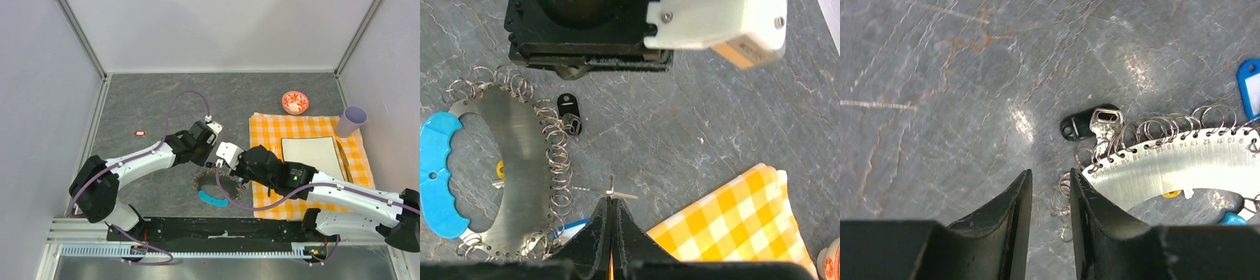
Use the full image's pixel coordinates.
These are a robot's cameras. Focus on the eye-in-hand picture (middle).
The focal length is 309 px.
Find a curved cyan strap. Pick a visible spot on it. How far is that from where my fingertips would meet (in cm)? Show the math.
Where the fingertips would meet: at (612, 204), depth ~ 14.9 cm
Curved cyan strap: at (440, 169), depth ~ 28.0 cm
Ahead = object depth - fingertip depth = 28.0 - 14.9 = 13.1 cm
Right of the fingertips ~ -15.9 cm
Down from the fingertips ~ -1.3 cm
Distance = sqrt(ahead**2 + right**2 + down**2) = sqrt(13.1**2 + (-15.9)**2 + (-1.3)**2) = 20.6 cm
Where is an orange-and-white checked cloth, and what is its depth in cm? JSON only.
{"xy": [736, 209], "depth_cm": 39.6}
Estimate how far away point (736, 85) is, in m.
0.432
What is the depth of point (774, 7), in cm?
14.4
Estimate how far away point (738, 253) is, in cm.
39.5
